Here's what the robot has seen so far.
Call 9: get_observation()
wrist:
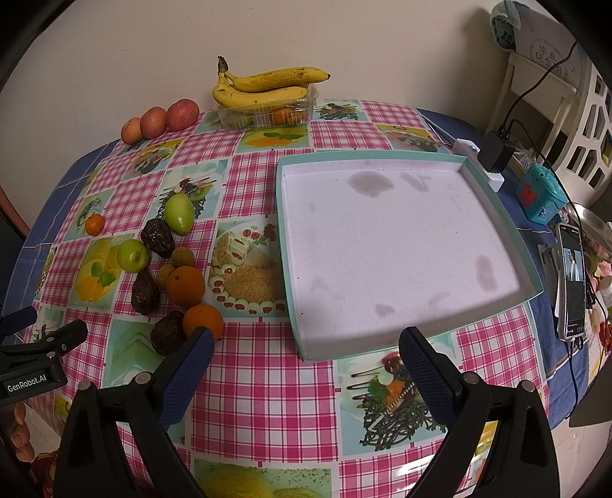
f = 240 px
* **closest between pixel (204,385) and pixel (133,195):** pixel (204,385)
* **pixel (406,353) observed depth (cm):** 9.6
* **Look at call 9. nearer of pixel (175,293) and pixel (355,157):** pixel (175,293)
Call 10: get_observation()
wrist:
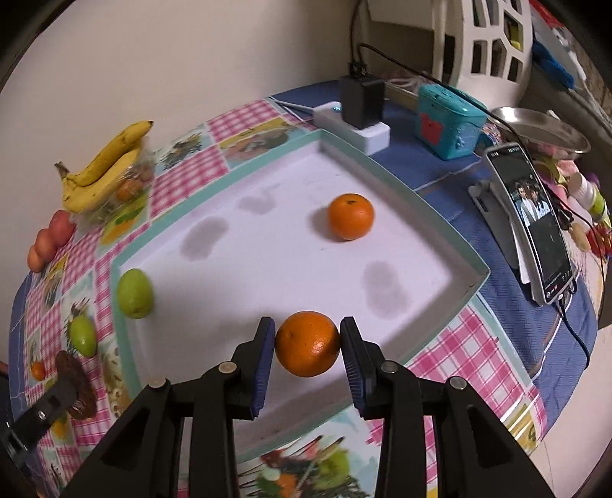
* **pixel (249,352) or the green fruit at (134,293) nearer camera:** pixel (249,352)
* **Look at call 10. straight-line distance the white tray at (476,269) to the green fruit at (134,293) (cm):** 29.2
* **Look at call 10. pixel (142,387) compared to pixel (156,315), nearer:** pixel (142,387)
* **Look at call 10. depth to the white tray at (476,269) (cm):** 15.2
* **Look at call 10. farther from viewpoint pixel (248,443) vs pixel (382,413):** pixel (248,443)
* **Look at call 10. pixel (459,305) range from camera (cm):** 14.8
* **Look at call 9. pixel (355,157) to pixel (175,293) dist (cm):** 26.2
